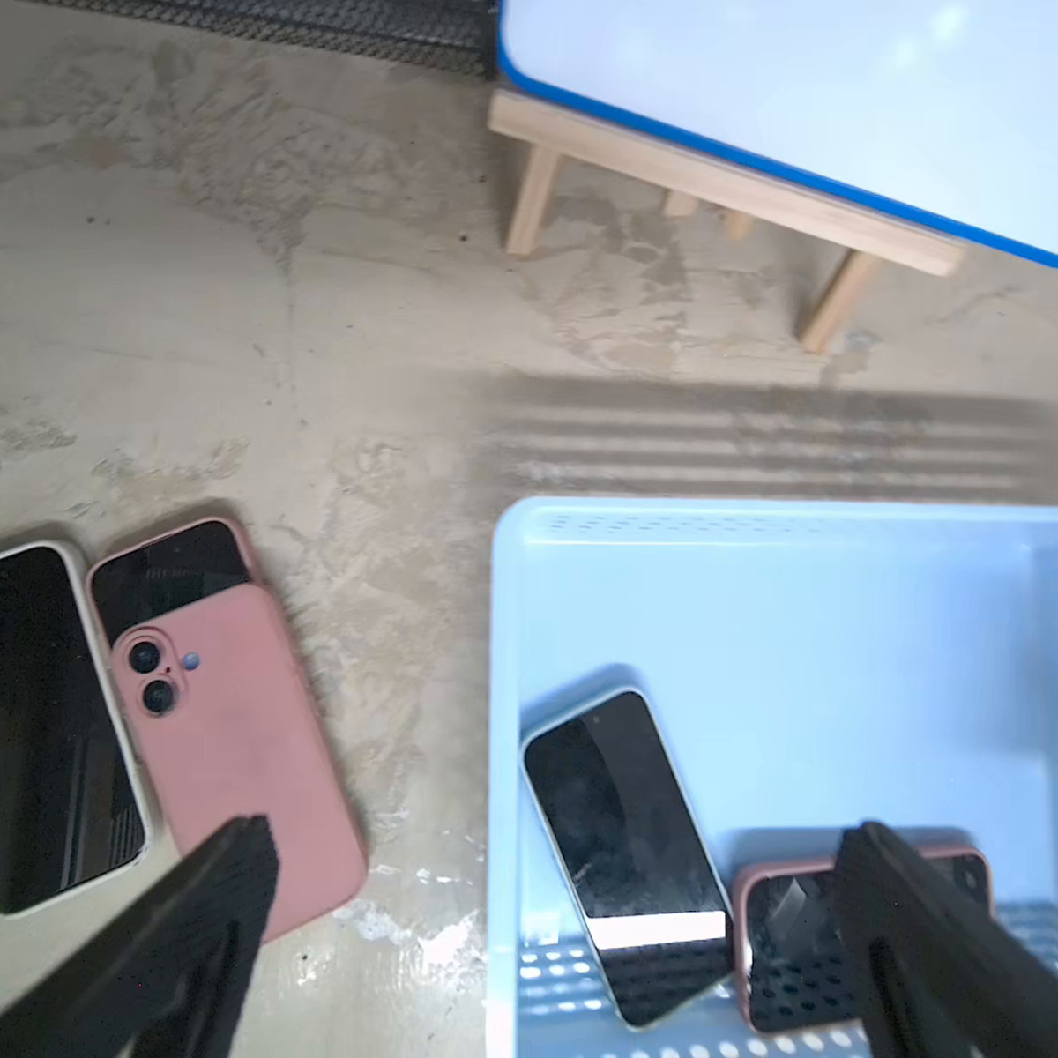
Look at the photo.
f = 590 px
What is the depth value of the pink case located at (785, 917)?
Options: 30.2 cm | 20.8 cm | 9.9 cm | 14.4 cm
30.2 cm
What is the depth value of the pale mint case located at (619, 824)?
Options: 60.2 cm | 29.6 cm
29.6 cm
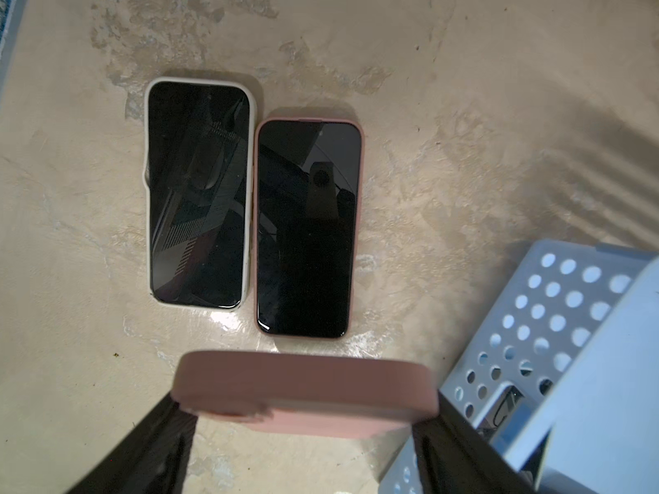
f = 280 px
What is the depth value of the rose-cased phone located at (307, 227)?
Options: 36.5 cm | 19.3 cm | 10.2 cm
19.3 cm
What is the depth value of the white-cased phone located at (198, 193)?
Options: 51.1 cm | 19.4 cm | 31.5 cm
19.4 cm
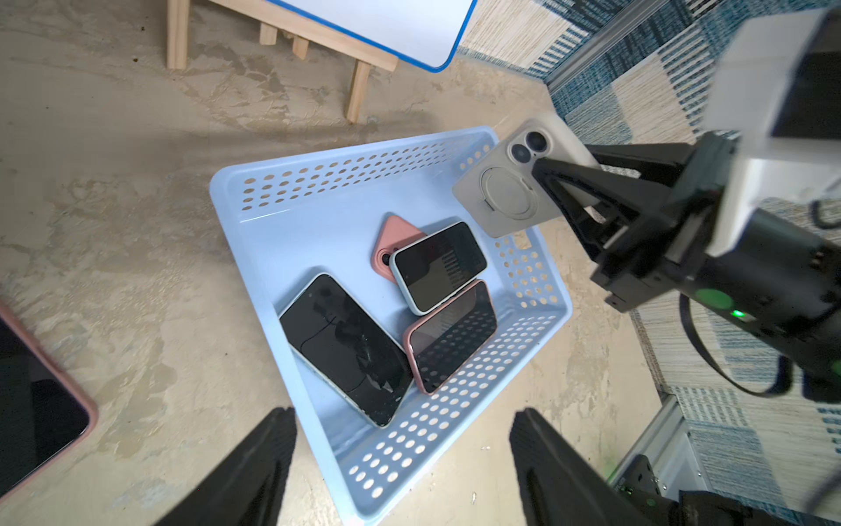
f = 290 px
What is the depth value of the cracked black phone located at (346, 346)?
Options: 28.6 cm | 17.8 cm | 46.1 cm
28.6 cm
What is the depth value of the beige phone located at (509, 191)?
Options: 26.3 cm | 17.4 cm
26.3 cm
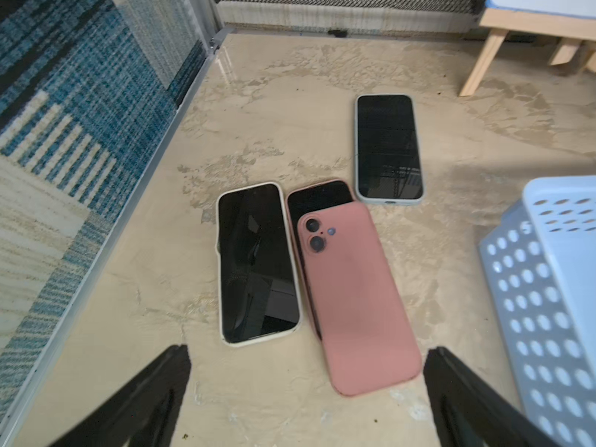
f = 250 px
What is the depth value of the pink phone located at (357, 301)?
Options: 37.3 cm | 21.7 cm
21.7 cm
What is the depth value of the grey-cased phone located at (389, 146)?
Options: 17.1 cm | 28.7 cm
28.7 cm
